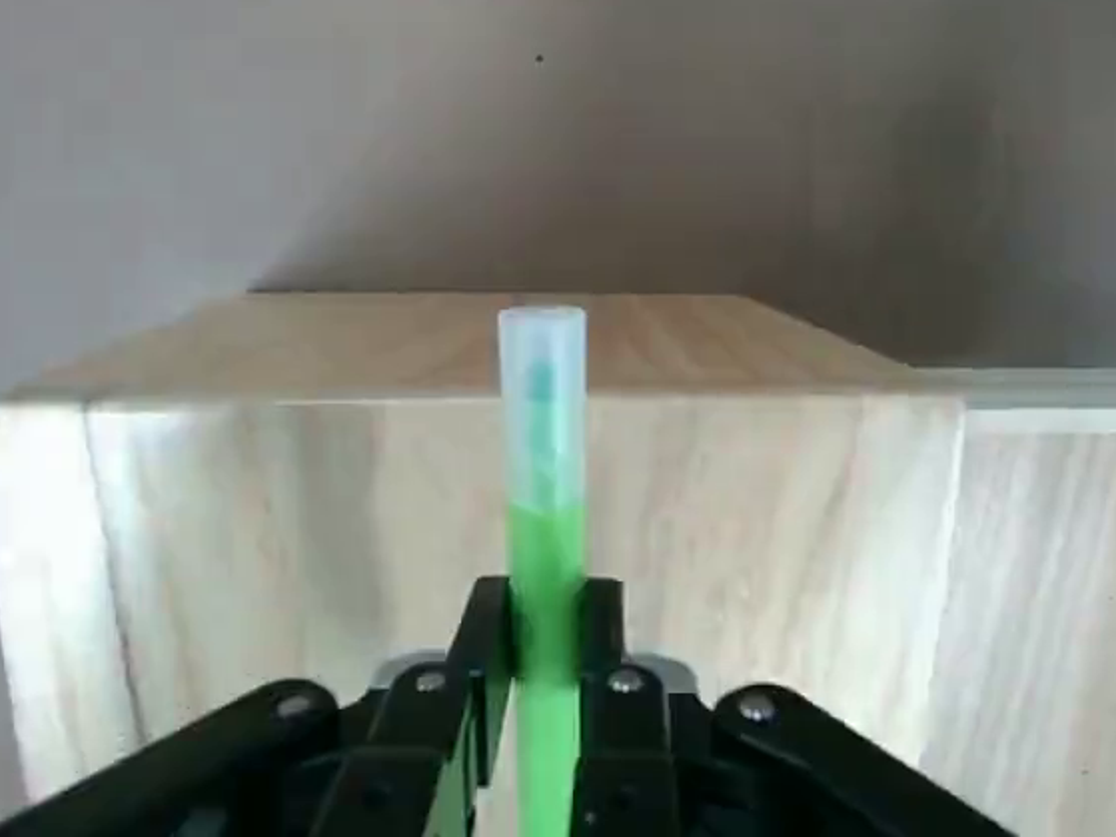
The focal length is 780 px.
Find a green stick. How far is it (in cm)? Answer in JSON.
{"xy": [546, 538], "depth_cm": 13.7}
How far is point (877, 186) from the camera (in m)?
0.410
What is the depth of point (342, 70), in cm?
36.9
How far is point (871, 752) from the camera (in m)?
0.094
